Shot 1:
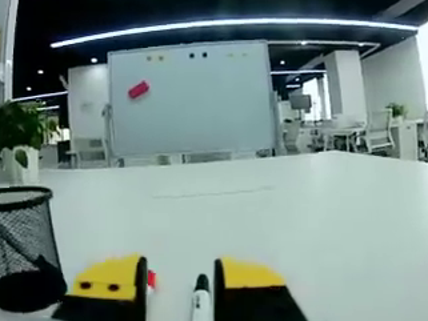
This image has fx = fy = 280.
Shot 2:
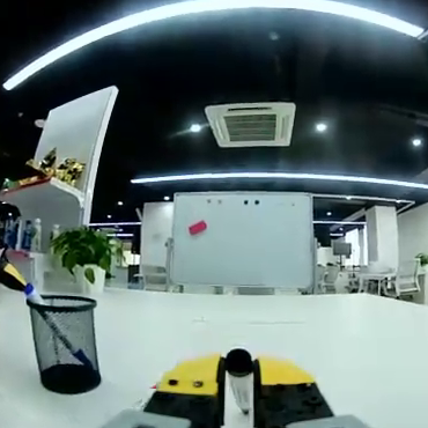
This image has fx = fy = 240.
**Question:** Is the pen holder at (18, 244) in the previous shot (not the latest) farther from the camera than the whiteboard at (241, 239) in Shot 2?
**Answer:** no

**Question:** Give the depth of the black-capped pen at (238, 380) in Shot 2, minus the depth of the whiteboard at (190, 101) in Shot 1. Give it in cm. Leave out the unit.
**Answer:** -136.8

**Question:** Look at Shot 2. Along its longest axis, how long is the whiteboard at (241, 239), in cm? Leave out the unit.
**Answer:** 90.7

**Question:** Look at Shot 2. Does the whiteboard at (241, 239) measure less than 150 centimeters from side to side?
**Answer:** yes

